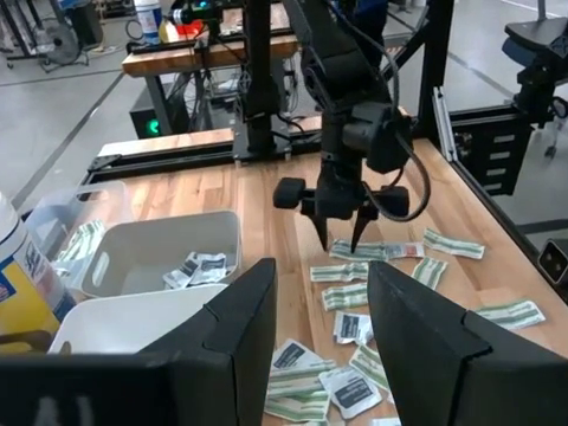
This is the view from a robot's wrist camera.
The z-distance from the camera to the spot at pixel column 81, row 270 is 0.50 metres.
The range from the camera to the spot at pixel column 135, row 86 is 4.00 metres.
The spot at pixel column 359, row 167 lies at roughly 0.51 metres from the camera.
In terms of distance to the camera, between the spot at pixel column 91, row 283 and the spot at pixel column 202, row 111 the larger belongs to the spot at pixel column 202, row 111.
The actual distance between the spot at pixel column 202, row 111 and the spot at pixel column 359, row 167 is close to 2.22 metres.
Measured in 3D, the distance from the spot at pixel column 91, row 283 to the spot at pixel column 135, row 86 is 4.00 metres.
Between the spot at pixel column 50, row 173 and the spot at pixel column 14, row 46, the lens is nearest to the spot at pixel column 50, row 173.
